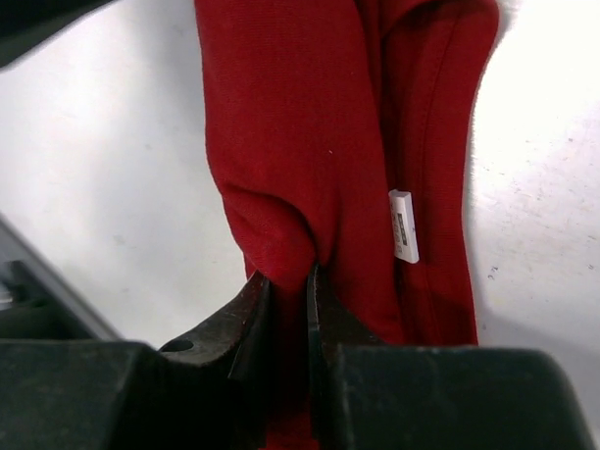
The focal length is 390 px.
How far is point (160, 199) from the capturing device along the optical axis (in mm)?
262

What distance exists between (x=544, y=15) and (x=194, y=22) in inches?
6.97

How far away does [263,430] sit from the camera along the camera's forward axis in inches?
3.98

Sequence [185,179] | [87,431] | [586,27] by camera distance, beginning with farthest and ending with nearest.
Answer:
[185,179] → [586,27] → [87,431]

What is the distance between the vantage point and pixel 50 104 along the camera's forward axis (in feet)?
1.126

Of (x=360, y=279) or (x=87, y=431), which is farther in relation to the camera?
(x=360, y=279)

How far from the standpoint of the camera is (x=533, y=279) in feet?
0.442

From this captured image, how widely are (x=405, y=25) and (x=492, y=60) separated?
0.033 m

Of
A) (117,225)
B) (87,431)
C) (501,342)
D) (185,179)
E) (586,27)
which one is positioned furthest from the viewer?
(117,225)

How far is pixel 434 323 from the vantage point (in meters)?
0.155

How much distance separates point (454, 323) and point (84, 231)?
312 mm

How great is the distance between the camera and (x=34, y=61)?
0.351m

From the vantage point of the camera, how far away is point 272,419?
0.395 feet

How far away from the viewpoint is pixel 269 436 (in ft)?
0.384

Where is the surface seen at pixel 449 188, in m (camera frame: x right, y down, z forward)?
(0.055, -0.013, 0.141)

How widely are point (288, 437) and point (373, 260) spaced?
0.216ft

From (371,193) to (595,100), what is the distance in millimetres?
75

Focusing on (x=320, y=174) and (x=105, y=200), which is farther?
(x=105, y=200)

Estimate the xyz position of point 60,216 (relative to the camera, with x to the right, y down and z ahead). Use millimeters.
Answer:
(-224, -8, 361)

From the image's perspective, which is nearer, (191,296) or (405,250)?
(405,250)

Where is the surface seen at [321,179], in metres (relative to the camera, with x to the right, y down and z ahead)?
(0.007, -0.015, 0.126)

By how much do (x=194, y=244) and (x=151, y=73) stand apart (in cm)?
11.5

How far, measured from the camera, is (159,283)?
0.276 metres
